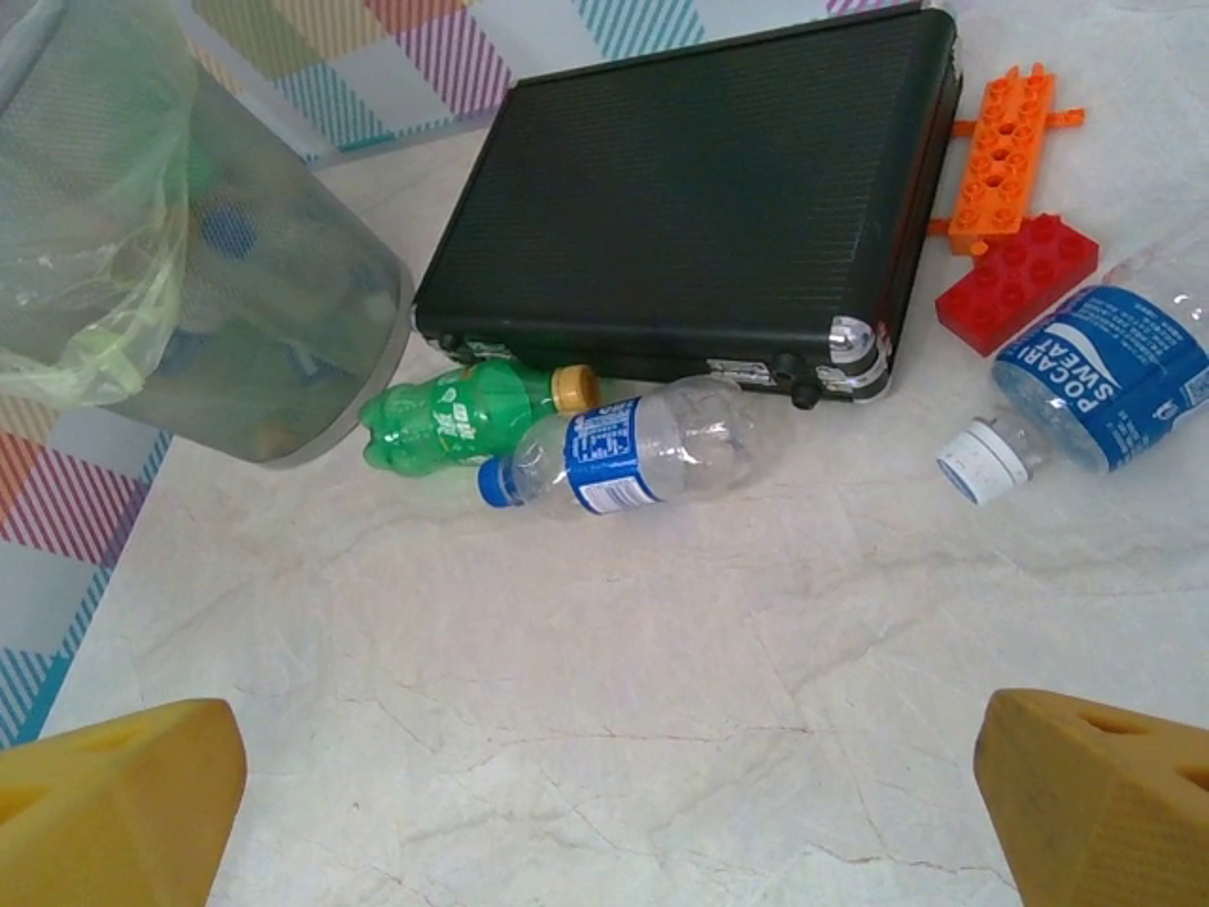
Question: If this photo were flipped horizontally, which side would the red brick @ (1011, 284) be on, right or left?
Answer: Left.

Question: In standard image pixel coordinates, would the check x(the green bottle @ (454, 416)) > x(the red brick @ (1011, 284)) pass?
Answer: No.

